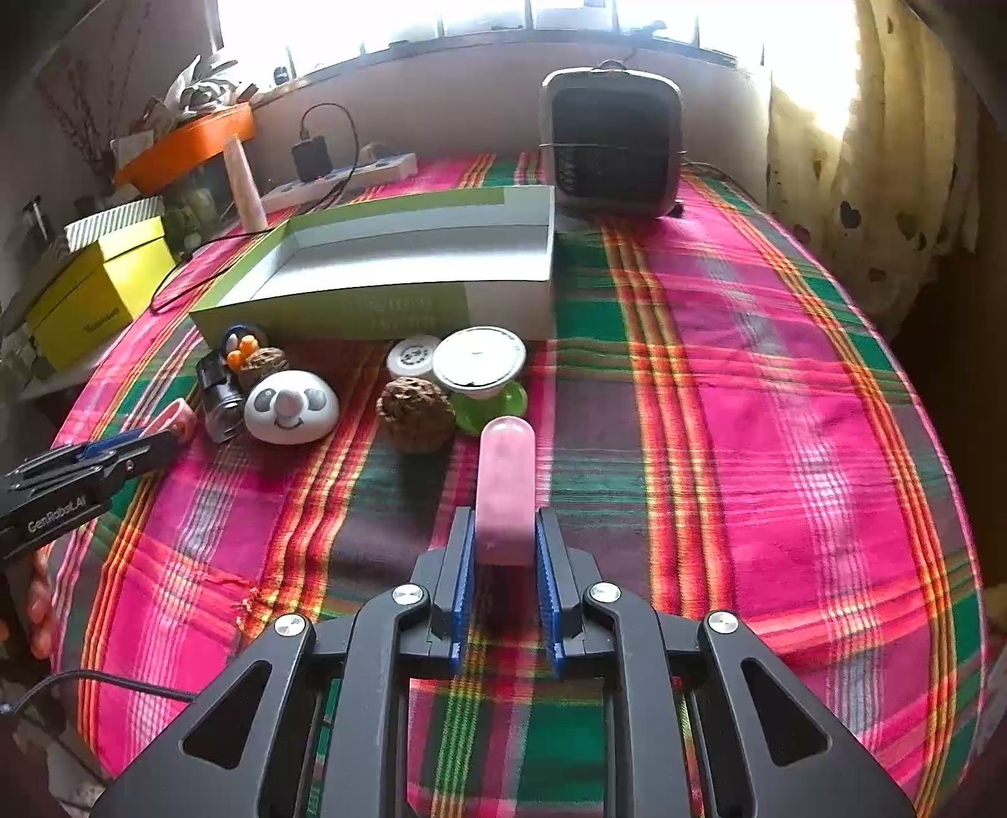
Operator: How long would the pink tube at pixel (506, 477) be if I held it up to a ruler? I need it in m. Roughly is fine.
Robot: 0.05
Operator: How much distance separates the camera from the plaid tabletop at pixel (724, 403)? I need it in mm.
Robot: 155
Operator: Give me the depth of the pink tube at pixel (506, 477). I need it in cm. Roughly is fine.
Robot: 11
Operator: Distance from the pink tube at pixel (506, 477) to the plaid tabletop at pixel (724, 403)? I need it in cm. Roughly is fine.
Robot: 11
